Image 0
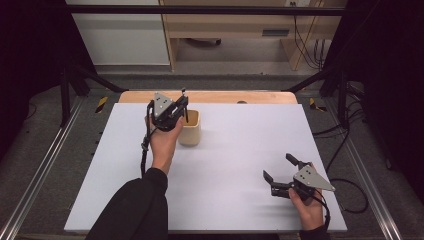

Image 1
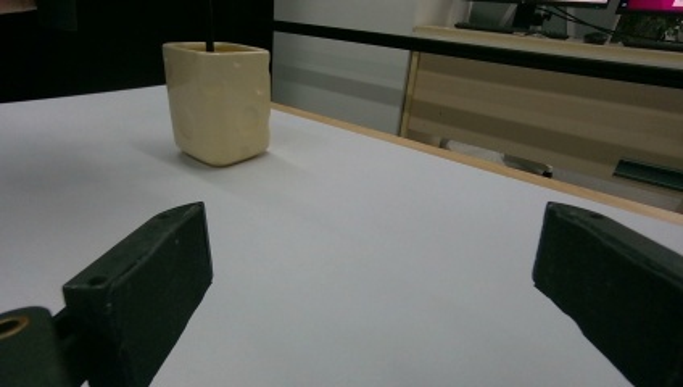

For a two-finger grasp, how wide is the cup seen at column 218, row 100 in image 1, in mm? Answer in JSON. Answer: {"estimate_mm": 97}
